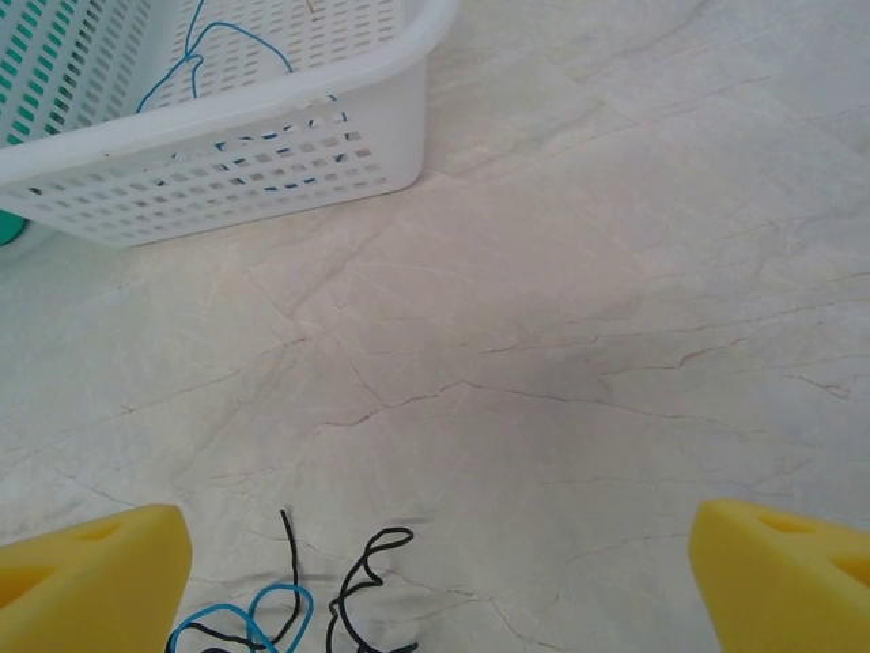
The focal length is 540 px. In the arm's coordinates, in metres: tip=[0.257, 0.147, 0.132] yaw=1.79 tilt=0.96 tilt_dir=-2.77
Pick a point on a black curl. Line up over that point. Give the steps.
Black curl: at (360, 585)
Going straight down, the gripper lands at: (505, 572)
Gap right in the picture ≈ -0.056 m
Gap up in the picture ≈ -0.004 m
Picture right, in the arm's axes = (cos(yaw), sin(yaw)) = (cos(1.79), sin(1.79)) = (-0.217, 0.976)
Picture up, in the arm's axes = (-sin(yaw), cos(yaw)) = (-0.976, -0.217)
Move = gap right * picture right + gap up * picture up = -0.056 * (-0.217, 0.976) + (-0.004) * (-0.976, -0.217) = (0.016, -0.054) m
Goal = tip + move = (0.257, 0.147) + (0.016, -0.054) = (0.273, 0.093) m
Length of the move = sqrt(0.016^2 + (-0.054)^2) = 0.056 m
Already lined up (within 0.02 m)? 0.056 >= 0.02, so no
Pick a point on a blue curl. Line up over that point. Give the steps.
Blue curl: at (258, 612)
Going straight down, the gripper lands at: (505, 572)
Gap right in the picture ≈ -0.098 m
Gap up in the picture ≈ -0.013 m
Picture right, in the arm's axes = (cos(yaw), sin(yaw)) = (cos(1.79), sin(1.79)) = (-0.217, 0.976)
Picture up, in the arm's axes = (-sin(yaw), cos(yaw)) = (-0.976, -0.217)
Move = gap right * picture right + gap up * picture up = -0.098 * (-0.217, 0.976) + (-0.013) * (-0.976, -0.217) = (0.034, -0.093) m
Goal = tip + move = (0.257, 0.147) + (0.034, -0.093) = (0.291, 0.054) m
Length of the move = sqrt(0.034^2 + (-0.093)^2) = 0.099 m
Already lined up (within 0.02 m)? 0.099 >= 0.02, so no
